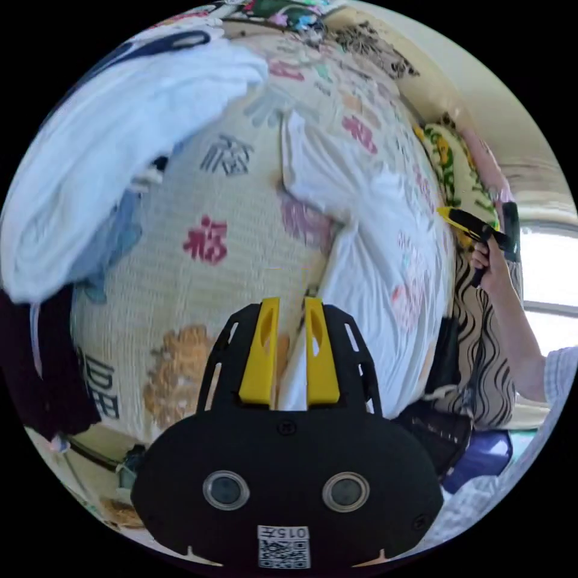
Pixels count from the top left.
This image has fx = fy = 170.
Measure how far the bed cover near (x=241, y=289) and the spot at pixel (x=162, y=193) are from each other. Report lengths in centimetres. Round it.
15 cm
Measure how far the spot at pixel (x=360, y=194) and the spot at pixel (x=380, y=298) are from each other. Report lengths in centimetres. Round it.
20 cm
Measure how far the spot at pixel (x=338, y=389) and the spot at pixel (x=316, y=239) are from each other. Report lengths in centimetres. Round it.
20 cm
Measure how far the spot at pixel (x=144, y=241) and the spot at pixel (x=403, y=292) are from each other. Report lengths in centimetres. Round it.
47 cm
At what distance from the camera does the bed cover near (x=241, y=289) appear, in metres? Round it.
0.19 m
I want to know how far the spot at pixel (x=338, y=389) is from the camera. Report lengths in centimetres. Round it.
6 cm
